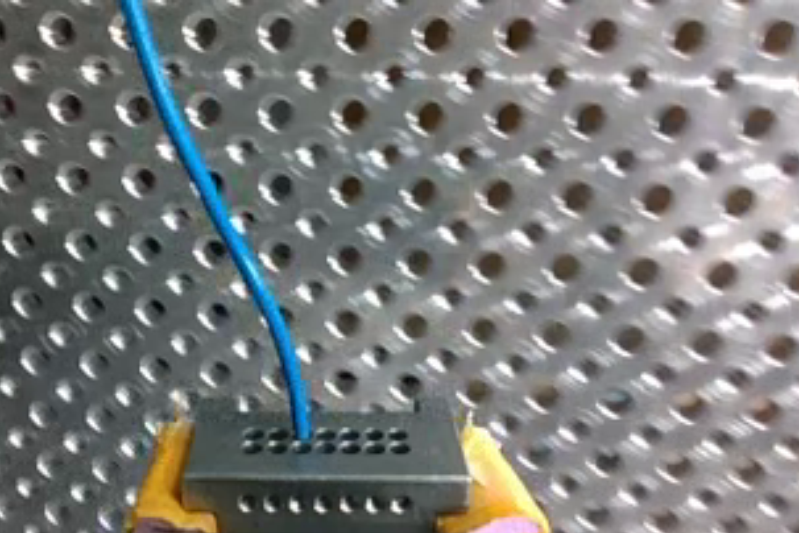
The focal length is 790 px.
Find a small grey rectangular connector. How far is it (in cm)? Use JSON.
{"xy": [370, 481], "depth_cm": 11.3}
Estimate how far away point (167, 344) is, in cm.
24.8
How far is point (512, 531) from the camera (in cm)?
11.5
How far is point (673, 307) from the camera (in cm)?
22.0
